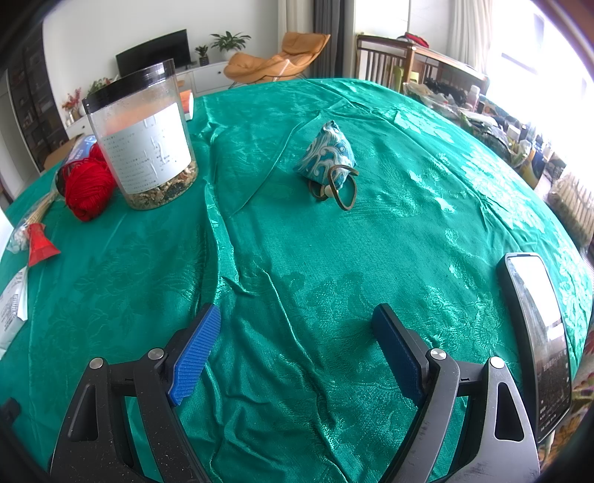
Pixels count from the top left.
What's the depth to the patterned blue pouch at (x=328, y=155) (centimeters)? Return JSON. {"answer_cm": 16.0}
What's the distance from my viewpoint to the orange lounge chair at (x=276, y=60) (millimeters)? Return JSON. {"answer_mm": 1276}
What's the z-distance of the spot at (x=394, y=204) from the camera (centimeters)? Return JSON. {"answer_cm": 17.1}
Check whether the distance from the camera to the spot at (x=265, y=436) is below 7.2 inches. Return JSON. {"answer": true}
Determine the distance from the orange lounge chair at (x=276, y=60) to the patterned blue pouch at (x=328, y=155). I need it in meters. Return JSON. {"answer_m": 1.719}
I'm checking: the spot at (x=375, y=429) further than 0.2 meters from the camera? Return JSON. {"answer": false}
